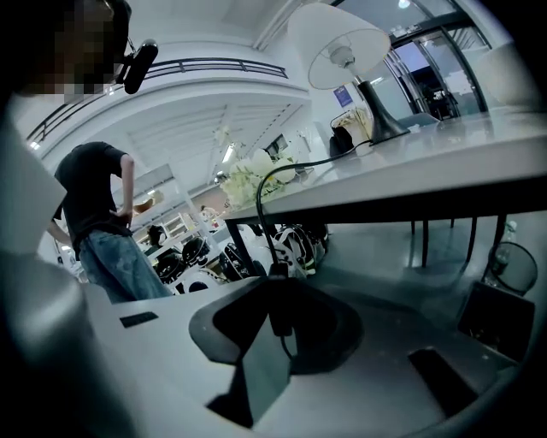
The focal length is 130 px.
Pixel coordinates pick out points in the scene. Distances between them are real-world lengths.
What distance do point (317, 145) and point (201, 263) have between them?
3262 mm

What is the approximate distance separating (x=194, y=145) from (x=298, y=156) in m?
2.808

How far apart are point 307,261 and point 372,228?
717 mm

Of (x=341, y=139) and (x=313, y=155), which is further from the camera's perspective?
(x=313, y=155)

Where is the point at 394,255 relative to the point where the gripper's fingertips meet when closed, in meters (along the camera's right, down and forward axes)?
(0.808, 0.221, 0.580)

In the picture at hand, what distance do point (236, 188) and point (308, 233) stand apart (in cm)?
85.6

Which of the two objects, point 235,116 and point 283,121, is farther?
point 283,121

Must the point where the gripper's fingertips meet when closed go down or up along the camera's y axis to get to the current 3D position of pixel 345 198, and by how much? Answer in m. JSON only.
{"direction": "up", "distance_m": 0.061}

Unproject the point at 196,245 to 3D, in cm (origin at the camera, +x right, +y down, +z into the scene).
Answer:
(-104.6, 38.5, 149.9)

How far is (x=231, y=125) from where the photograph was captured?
2.839m

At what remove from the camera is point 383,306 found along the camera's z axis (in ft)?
1.526

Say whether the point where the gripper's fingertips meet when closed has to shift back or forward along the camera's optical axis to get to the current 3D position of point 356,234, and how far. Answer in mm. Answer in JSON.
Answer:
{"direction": "forward", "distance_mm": 1002}

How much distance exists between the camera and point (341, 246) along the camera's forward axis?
107.8cm

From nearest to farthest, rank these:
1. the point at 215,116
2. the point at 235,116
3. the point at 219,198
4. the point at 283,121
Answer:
the point at 215,116
the point at 235,116
the point at 283,121
the point at 219,198

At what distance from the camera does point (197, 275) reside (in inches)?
38.93

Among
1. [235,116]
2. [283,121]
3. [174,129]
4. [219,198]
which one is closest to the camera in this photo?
[174,129]

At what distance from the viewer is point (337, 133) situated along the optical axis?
236.2 cm

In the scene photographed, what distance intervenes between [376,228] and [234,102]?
110.00 inches

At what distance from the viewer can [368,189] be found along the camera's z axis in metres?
0.053

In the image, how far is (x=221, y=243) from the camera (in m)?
2.241

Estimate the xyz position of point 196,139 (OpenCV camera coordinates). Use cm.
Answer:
(-197.5, -184.2, 260.7)

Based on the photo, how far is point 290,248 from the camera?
86.9cm

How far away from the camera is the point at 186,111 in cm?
163.2

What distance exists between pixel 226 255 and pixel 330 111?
11.505 feet

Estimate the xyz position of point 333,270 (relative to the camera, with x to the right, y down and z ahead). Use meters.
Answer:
(0.421, 0.413, 0.879)

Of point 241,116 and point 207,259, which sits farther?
point 241,116

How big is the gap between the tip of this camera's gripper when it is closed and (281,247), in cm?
76.8
